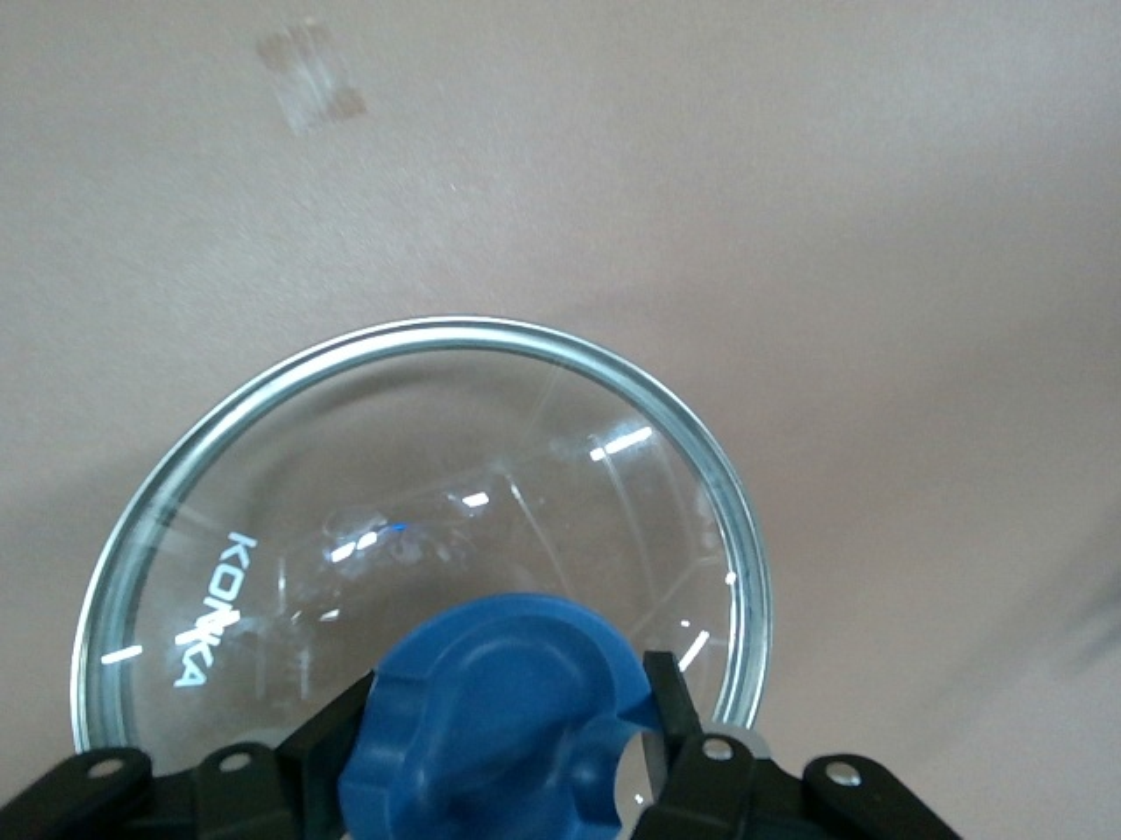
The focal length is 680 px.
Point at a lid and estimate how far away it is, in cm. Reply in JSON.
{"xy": [410, 471], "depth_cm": 22.4}
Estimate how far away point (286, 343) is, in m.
0.21
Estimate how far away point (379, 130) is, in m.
0.21
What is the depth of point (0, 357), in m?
0.19
